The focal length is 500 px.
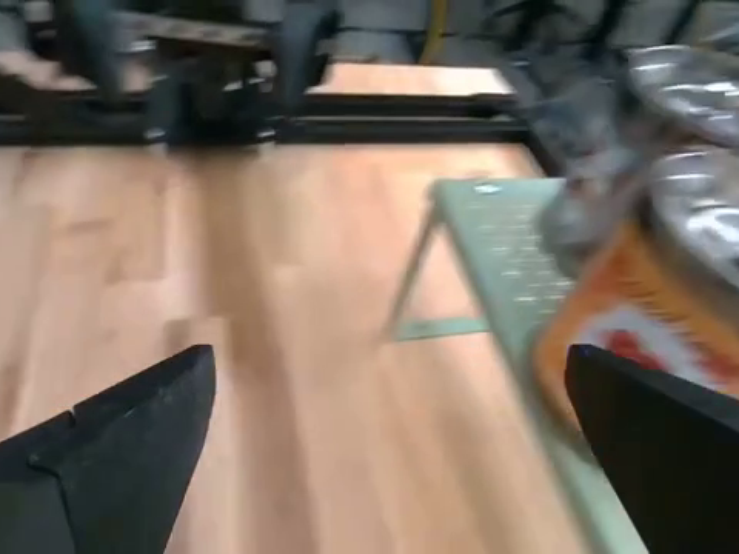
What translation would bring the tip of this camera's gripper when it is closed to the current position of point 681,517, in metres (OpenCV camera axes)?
(0.041, 0.018, -0.032)

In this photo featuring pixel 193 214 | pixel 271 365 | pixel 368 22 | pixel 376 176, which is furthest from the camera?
pixel 368 22

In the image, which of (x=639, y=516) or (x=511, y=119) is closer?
(x=639, y=516)

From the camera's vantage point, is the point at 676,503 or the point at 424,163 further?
the point at 424,163

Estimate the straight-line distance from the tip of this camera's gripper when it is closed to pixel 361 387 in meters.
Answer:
0.254

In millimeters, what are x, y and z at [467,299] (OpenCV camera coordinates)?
(83, 19, 430)

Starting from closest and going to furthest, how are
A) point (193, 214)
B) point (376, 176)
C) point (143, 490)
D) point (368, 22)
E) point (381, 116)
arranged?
point (143, 490)
point (193, 214)
point (376, 176)
point (381, 116)
point (368, 22)

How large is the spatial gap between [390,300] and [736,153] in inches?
10.62

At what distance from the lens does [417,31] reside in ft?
9.150

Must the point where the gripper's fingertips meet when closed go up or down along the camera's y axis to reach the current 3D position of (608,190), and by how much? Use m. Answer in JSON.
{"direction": "up", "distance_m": 0.057}

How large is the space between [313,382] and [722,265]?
0.270m

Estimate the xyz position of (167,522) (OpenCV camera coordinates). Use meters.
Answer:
(-0.035, 0.042, 0.084)

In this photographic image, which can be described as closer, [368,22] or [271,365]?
[271,365]

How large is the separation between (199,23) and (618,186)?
0.247 meters

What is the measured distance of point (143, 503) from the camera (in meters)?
0.075

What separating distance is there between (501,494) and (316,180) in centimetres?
32.7

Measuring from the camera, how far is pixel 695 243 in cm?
13.4

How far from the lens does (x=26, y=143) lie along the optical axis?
0.462 metres

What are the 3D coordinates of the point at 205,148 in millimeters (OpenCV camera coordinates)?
(-168, -132, 506)

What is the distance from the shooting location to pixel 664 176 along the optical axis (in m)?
0.159

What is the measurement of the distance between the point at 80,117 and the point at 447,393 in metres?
0.422

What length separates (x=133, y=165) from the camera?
47.0cm

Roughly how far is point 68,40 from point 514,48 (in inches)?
119.69

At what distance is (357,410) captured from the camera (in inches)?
13.53

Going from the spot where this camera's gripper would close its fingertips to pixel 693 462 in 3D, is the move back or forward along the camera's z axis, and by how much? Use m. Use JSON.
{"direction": "back", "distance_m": 0.035}

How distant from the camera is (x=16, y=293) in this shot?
35.7 centimetres

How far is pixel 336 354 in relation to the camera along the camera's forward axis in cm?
37.1
